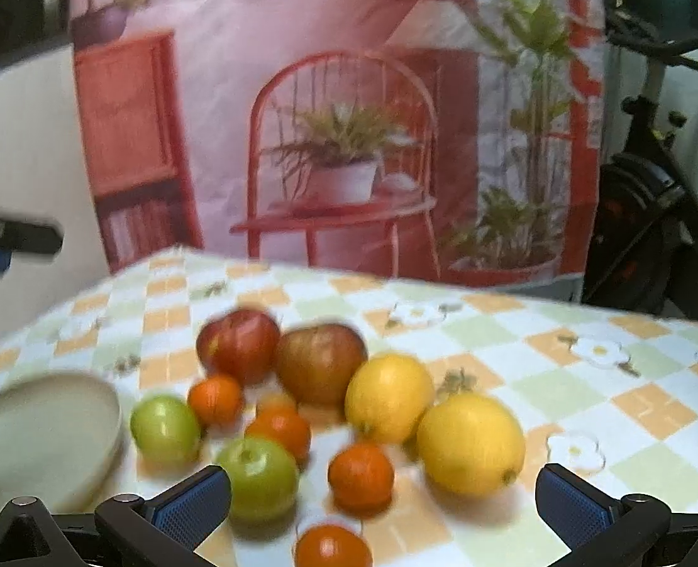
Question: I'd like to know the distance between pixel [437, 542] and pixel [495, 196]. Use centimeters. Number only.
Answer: 101.1

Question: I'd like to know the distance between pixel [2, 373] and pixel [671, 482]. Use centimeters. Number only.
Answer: 61.5

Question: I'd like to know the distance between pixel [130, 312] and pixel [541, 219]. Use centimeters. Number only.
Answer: 101.6

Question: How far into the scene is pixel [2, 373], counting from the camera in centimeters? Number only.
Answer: 40.9

